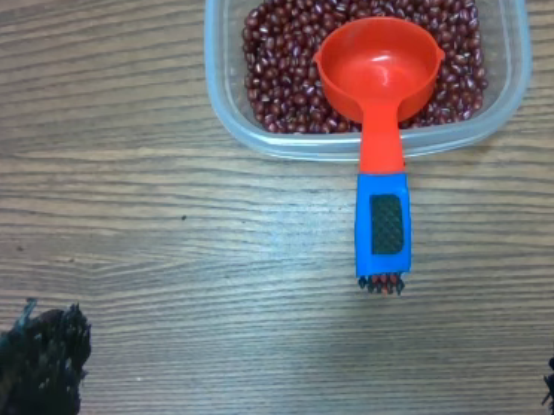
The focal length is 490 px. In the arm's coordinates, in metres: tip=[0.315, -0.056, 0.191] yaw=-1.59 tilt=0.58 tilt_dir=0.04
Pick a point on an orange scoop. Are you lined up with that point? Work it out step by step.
Orange scoop: pixel (379, 57)
Going straight down, the gripper lands at: (341, 266)
Offset right in the picture ≈ 0.023 m
Offset up in the picture ≈ 0.122 m
Picture right, in the arm's axes = (cos(yaw), sin(yaw)) = (cos(-1.59), sin(-1.59)) = (-0.019, -1.000)
Picture up, in the arm's axes = (-sin(yaw), cos(yaw)) = (1.000, -0.019)
Move = offset right × picture right + offset up × picture up = 0.023 × (-0.019, -1.000) + 0.122 × (1.000, -0.019) = (0.122, -0.025) m
Goal = tip + move = (0.315, -0.056) + (0.122, -0.025) = (0.437, -0.081) m
Distance to move = √(0.122² + (-0.025)²) = 0.125 m
Lined up (within 0.02 m)? 0.125 ≥ 0.02, so no
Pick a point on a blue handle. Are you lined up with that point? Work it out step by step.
Blue handle: pixel (381, 226)
Going straight down, the gripper lands at: (341, 266)
Offset right in the picture ≈ 0.018 m
Offset up in the picture ≈ 0.023 m
Picture right, in the arm's axes = (cos(yaw), sin(yaw)) = (cos(-1.59), sin(-1.59)) = (-0.019, -1.000)
Picture up, in the arm's axes = (-sin(yaw), cos(yaw)) = (1.000, -0.019)
Move = offset right × picture right + offset up × picture up = 0.018 × (-0.019, -1.000) + 0.023 × (1.000, -0.019) = (0.023, -0.018) m
Goal = tip + move = (0.315, -0.056) + (0.023, -0.018) = (0.338, -0.074) m
Distance to move = √(0.023² + (-0.018)²) = 0.029 m
Lined up (within 0.02 m)? 0.029 ≥ 0.02, so no
